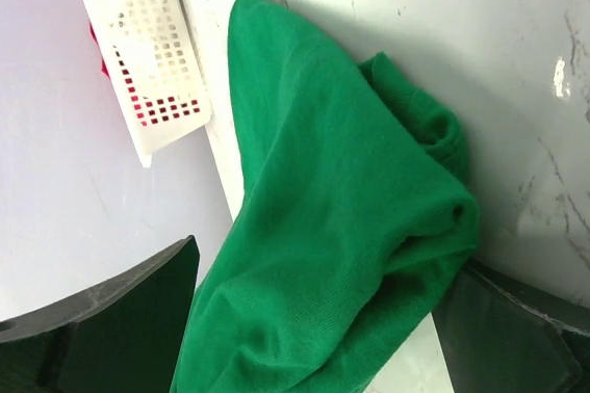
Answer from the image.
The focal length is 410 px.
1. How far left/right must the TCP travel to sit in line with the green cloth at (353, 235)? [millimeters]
Right: 12 mm.
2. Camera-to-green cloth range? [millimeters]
112 mm.
